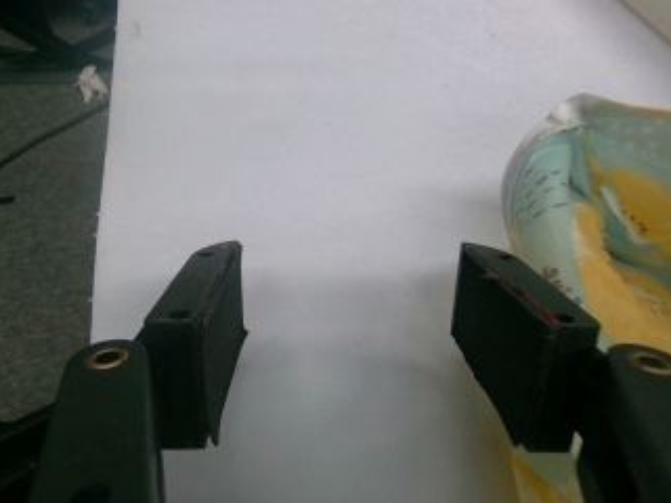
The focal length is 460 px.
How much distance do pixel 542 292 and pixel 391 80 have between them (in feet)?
0.433

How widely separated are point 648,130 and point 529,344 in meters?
0.063

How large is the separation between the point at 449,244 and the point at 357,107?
6.7cm

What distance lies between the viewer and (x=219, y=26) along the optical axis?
0.643 ft

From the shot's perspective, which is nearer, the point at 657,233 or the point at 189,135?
the point at 657,233

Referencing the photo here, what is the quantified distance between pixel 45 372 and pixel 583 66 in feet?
2.860

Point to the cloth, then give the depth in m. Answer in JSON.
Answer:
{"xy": [636, 229], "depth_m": 0.118}

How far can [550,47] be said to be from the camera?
0.689 ft

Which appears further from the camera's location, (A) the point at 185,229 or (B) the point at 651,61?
(B) the point at 651,61

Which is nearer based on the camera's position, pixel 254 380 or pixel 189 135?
pixel 254 380

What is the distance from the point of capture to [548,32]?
21.7 centimetres

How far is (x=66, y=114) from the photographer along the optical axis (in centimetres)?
110.1

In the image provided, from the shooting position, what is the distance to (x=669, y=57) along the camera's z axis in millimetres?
213

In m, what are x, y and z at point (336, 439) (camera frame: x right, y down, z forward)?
(0.000, 0.044, 0.106)

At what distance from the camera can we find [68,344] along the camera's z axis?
783mm

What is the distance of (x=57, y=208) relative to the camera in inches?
37.06

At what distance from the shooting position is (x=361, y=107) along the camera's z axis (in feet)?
0.570

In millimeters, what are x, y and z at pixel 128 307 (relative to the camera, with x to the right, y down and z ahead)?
(-55, 15, 118)
